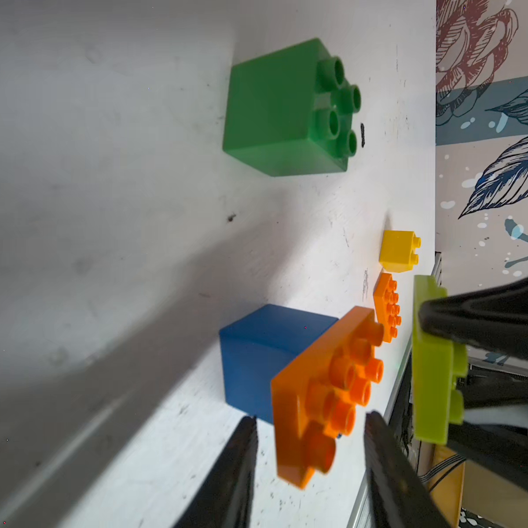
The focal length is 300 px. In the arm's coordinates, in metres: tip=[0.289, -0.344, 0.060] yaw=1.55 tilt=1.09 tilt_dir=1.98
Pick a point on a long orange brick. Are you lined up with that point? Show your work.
Long orange brick: at (317, 393)
Where the gripper would land, going straight down: (309, 426)
Offset right in the image ≈ -0.006 m (as if seen from straight overhead; perspective puts the point's pixel right of the landing spot)
Offset up in the image ≈ 0.016 m
Image right, in the arm's axes = (cos(yaw), sin(yaw)) = (cos(1.55), sin(1.55)) = (0.021, 1.000)
Image up, in the arm's axes = (-sin(yaw), cos(yaw)) = (-1.000, 0.021)
Move = offset right * image right + offset up * image up = -0.006 * (0.021, 1.000) + 0.016 * (-1.000, 0.021) = (-0.016, -0.006) m
New position = tip + move = (0.289, -0.344) + (-0.016, -0.006) = (0.273, -0.350) m
Length of the move = sqrt((-0.016)^2 + (-0.006)^2) = 0.017 m
Lined up (within 0.02 m)? 0.017 < 0.02, so yes
